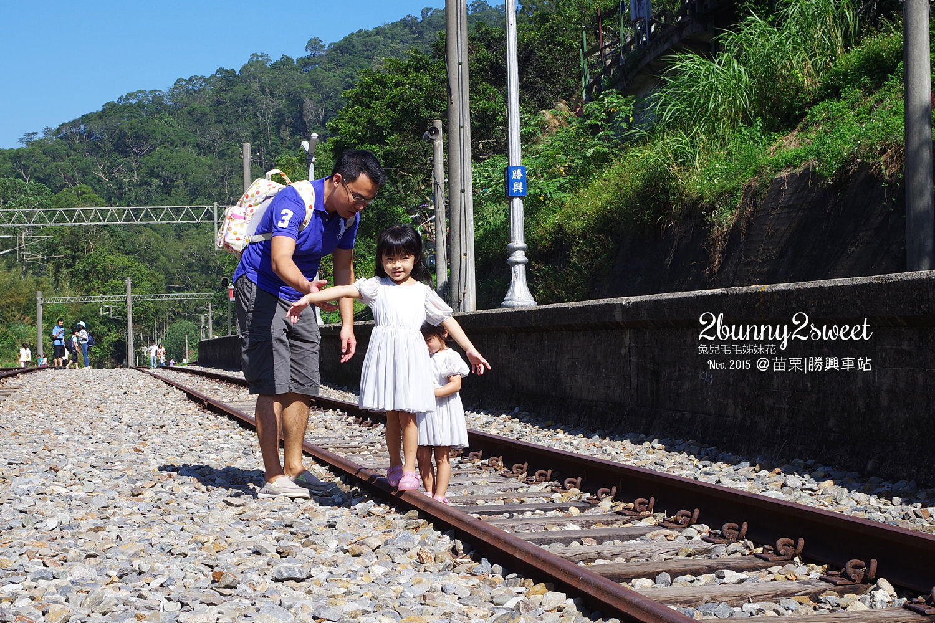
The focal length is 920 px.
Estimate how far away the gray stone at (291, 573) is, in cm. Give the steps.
Opposite edges: (271, 572), (307, 573)
Real span ≈ 12.9 cm
Span in pixels = √((307 - 271)² + (573 - 572)²) = 36 px
Distance from the camera = focal length · real span / span in pixels = 920 · 12.9 / 36 = 329.7 cm
